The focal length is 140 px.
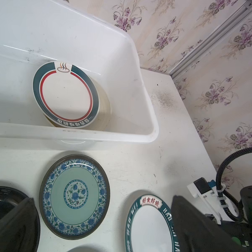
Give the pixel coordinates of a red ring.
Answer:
[66, 94]

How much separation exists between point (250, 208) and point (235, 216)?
0.05m

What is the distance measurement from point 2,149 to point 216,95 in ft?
2.74

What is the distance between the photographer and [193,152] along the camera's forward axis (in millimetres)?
623

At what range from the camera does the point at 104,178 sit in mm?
335

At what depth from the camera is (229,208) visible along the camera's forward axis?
35.4 centimetres

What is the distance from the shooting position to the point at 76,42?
377 mm

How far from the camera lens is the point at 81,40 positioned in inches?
14.83

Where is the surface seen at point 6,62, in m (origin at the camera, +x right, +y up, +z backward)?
(-0.299, 0.149, -0.313)

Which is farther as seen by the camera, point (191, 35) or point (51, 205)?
point (191, 35)

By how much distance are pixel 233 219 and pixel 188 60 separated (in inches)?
26.81

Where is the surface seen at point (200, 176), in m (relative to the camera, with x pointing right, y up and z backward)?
(0.272, -0.177, -0.582)

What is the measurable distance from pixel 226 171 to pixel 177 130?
0.31 metres

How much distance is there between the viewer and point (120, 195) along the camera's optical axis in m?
0.36

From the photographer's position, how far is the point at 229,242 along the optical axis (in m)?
0.07

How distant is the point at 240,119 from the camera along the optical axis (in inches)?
26.49

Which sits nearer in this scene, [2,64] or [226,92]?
[2,64]

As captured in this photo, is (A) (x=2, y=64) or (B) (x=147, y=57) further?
(B) (x=147, y=57)
